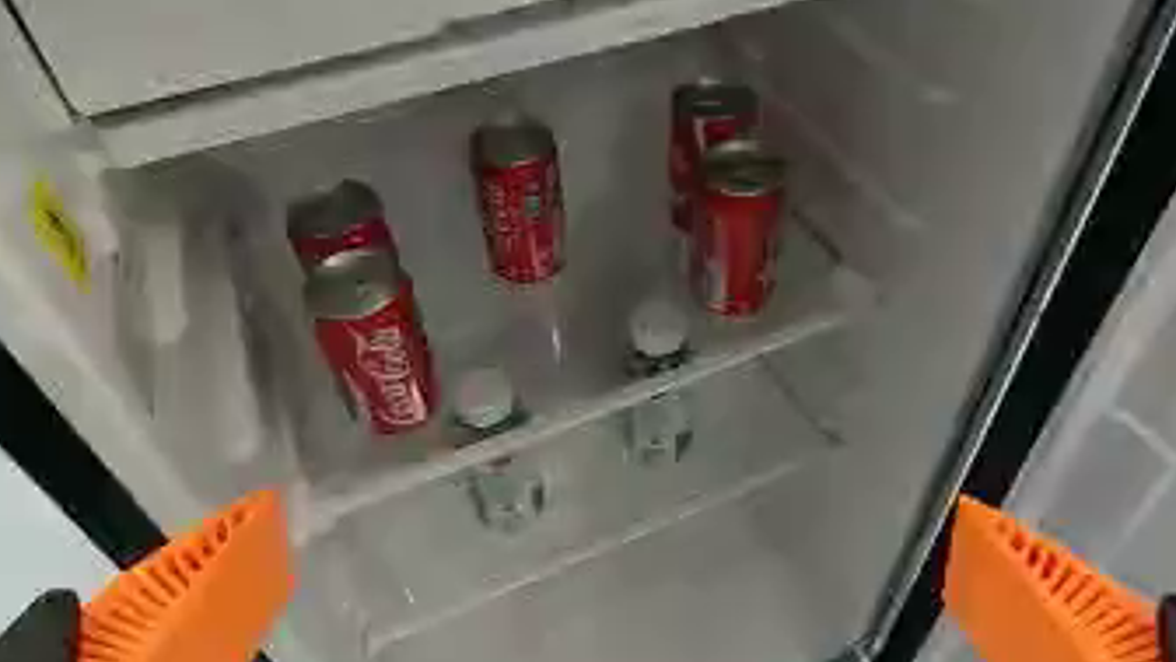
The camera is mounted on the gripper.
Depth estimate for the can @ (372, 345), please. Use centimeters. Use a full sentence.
From where the picture was taken, the can @ (372, 345) is about 44.6 cm away.
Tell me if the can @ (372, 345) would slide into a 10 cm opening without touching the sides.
yep
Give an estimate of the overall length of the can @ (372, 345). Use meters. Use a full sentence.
At full length, the can @ (372, 345) measures close to 0.108 m.
